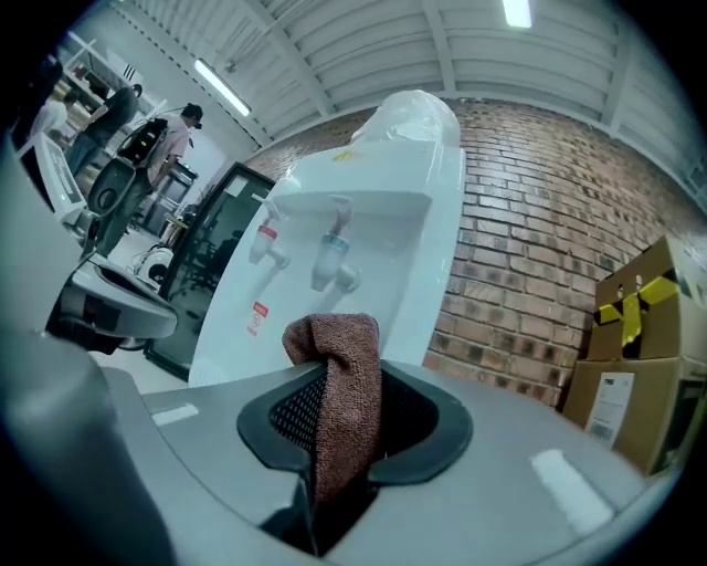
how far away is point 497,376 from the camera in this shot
335 mm
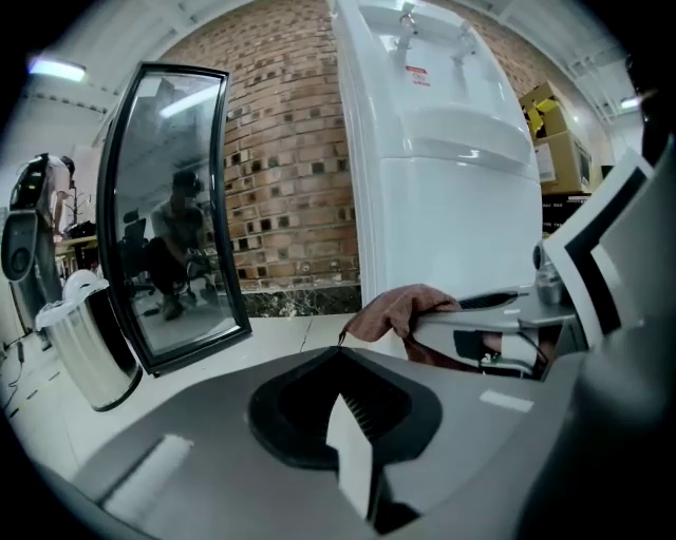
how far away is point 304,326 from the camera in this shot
555 mm
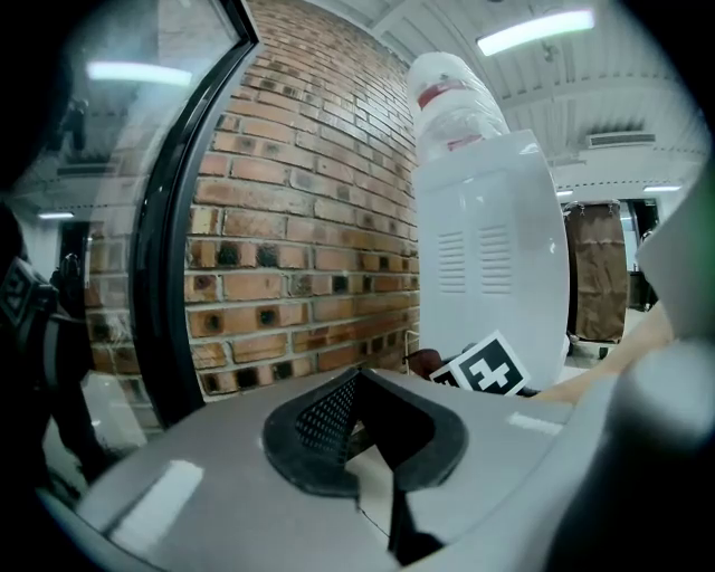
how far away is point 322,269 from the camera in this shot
376 mm
